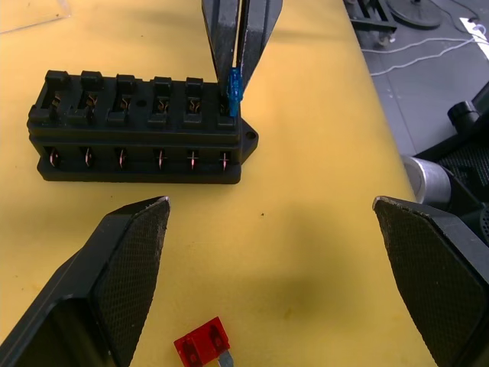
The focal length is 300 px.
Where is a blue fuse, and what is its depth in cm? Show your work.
Pixel: (234, 86)
Edge pixels: (234, 67), (234, 116)
Size in the image = 116 - 67 = 49 px
Physical size ≈ 2.1 cm
Distance from the camera = focal length · physical size / size in the image = 300 · 2.1 / 49 = 12.9 cm
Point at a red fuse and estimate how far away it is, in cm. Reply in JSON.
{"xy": [204, 344], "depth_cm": 11.1}
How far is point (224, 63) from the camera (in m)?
0.129
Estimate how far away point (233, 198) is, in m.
0.149
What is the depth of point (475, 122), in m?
0.536
